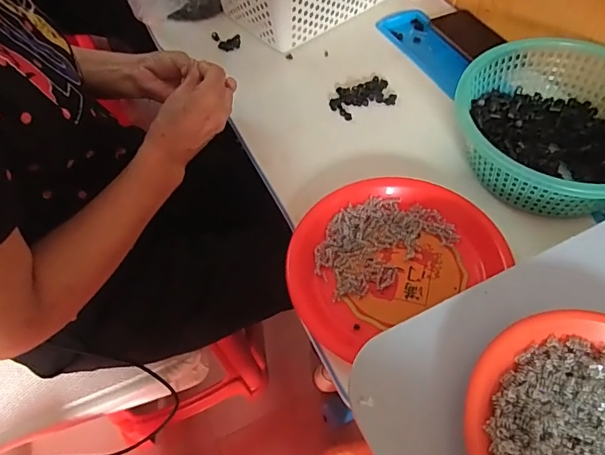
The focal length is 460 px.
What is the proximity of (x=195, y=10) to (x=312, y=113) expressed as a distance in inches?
11.78

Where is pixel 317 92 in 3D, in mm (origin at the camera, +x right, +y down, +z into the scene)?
(22, -194, 660)

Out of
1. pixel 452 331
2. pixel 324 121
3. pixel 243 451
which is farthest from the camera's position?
pixel 243 451

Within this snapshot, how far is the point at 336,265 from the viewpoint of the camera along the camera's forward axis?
49.7 cm

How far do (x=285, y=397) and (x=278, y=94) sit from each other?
0.65 m

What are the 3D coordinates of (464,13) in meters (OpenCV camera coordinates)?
(0.266, -0.352, 0.751)

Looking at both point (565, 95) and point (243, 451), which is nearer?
point (565, 95)

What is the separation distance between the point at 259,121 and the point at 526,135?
13.46 inches

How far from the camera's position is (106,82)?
0.57 meters

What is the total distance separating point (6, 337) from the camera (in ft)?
1.28

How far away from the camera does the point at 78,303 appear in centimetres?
43.2

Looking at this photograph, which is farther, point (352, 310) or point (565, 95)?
point (565, 95)

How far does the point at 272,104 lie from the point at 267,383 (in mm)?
631

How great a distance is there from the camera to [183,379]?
0.66m

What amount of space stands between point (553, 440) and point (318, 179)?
0.37 meters

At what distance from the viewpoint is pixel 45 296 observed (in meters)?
0.39

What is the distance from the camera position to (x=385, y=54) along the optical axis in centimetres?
70.1

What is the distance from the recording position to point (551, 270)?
1.335 ft

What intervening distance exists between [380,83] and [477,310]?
0.39m

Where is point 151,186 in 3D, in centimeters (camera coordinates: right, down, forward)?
(-15.5, -4.2, 47.3)

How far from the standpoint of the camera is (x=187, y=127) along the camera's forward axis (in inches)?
19.21

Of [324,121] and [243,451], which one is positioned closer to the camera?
[324,121]

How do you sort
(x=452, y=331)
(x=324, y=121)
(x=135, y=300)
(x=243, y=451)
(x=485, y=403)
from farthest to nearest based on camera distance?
(x=243, y=451) → (x=324, y=121) → (x=135, y=300) → (x=452, y=331) → (x=485, y=403)
